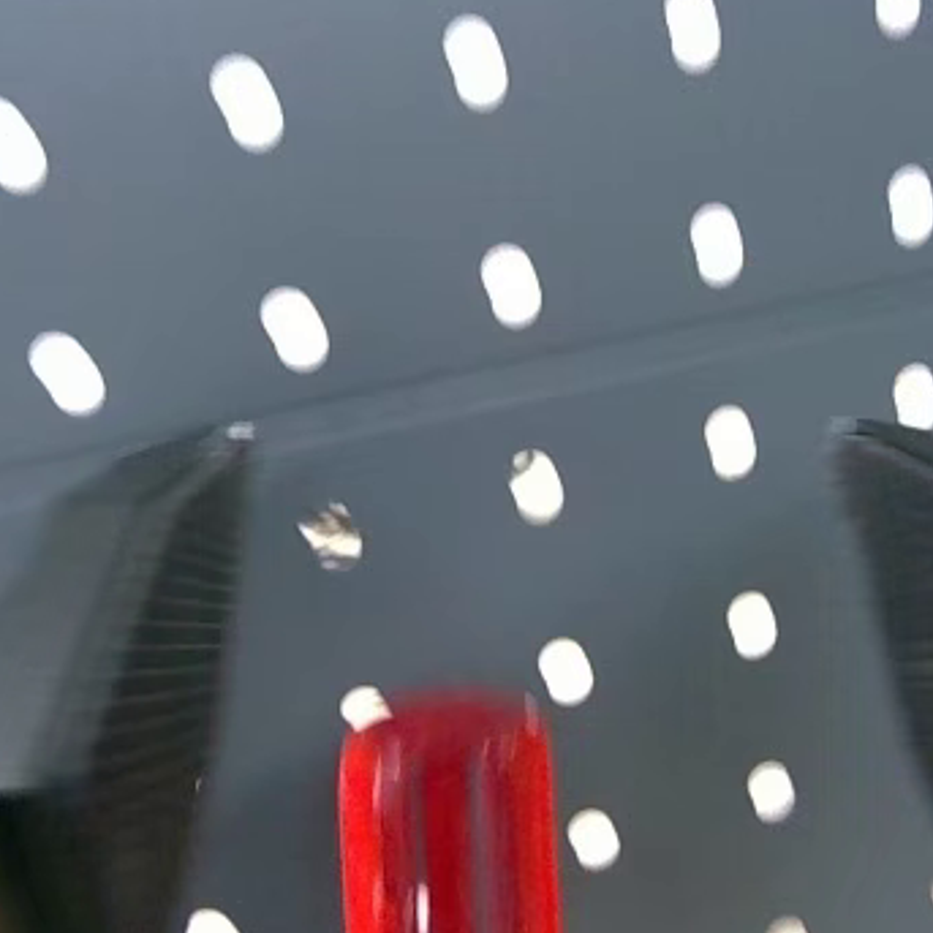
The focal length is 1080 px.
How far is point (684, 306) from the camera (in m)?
0.121
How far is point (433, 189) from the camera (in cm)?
11.5
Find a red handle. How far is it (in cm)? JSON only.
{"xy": [447, 841], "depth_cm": 10.0}
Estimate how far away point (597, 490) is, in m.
0.121
